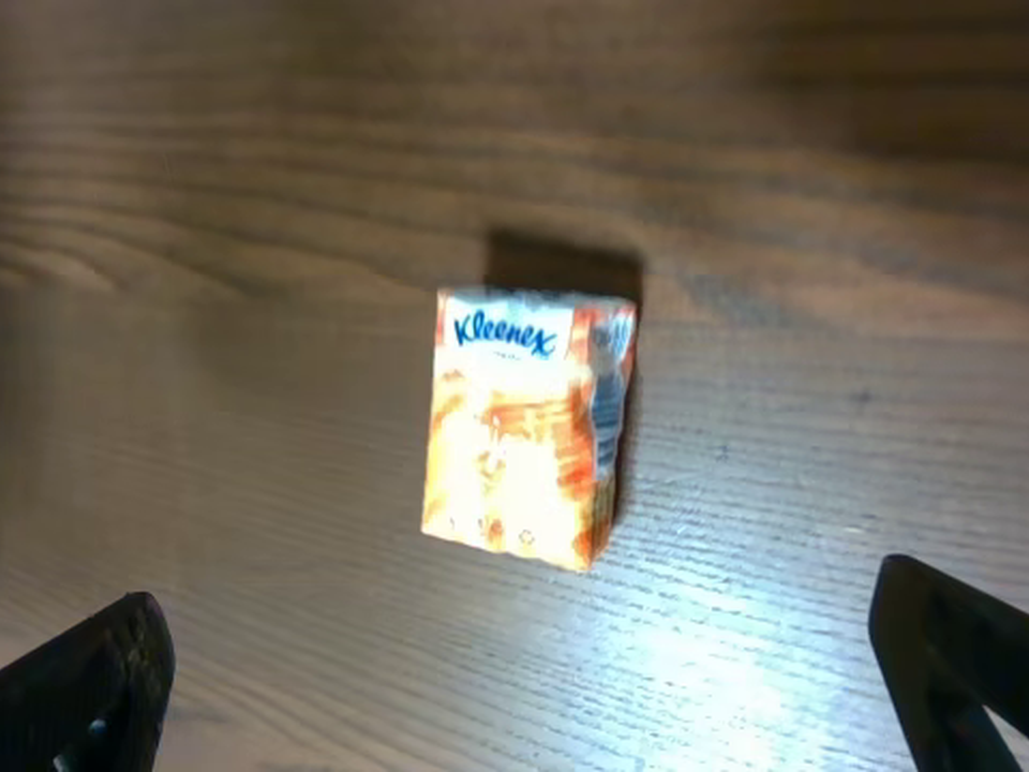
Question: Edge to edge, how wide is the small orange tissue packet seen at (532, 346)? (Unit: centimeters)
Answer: Looks like 5.2 cm.

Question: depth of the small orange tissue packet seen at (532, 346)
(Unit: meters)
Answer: Maybe 0.180 m.

